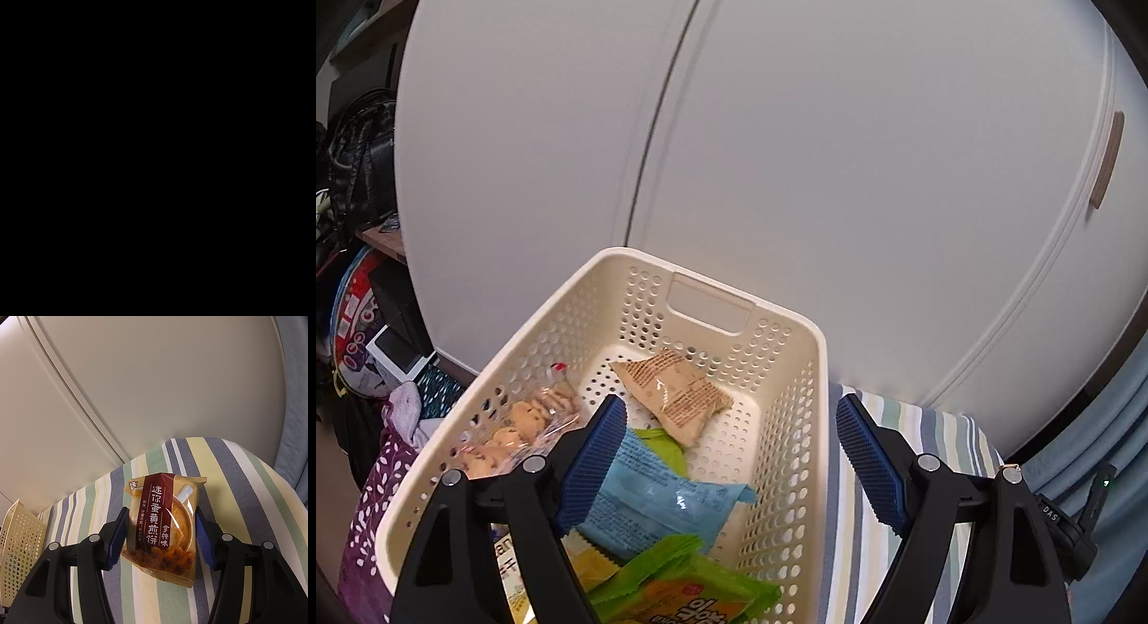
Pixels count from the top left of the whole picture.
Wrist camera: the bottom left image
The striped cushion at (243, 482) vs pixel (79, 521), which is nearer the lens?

the striped cushion at (243, 482)

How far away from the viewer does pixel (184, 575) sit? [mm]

82 millimeters

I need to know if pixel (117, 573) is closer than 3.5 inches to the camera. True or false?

false

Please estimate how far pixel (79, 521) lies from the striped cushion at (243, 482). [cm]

29 centimeters

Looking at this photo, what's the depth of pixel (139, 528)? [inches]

4 inches

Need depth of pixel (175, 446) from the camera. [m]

0.26 meters

